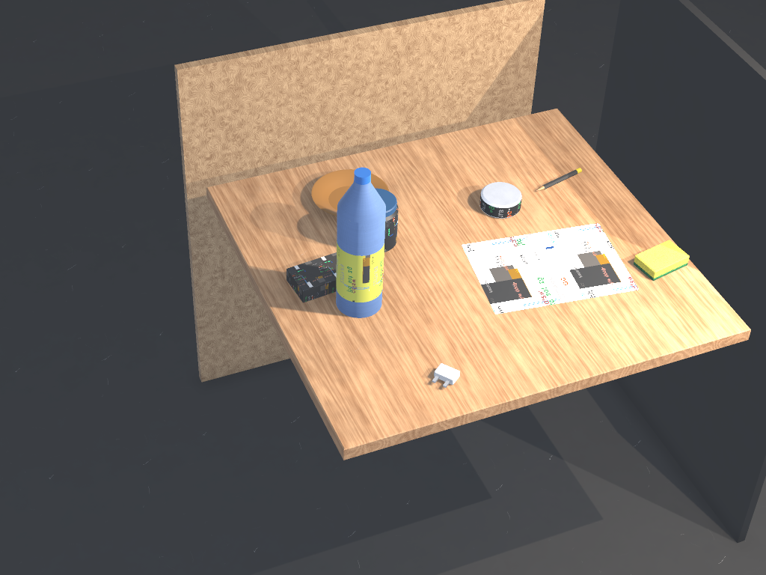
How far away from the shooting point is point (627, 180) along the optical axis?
322.5 cm

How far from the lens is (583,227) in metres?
2.862

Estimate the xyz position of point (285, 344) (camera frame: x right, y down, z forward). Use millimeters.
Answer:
(-182, 105, 2606)

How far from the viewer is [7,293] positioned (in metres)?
3.693

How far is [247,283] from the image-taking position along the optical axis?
10.902ft

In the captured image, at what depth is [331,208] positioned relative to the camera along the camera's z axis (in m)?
2.872

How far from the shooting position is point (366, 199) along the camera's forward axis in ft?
8.126

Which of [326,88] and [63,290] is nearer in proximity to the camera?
[326,88]

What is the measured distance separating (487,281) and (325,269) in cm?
31.8

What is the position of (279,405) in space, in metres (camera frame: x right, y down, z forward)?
(-0.254, 0.289, 3.427)

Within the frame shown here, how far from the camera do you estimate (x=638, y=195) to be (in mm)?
3194

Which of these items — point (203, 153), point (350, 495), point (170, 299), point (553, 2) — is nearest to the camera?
point (203, 153)

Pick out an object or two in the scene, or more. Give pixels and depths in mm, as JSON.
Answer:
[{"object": "bottle", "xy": [360, 248], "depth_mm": 2526}]

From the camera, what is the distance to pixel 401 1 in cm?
486.5

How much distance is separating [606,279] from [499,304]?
22.9cm

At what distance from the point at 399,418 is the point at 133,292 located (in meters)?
1.453

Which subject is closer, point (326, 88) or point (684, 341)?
point (684, 341)

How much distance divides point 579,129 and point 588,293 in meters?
1.707
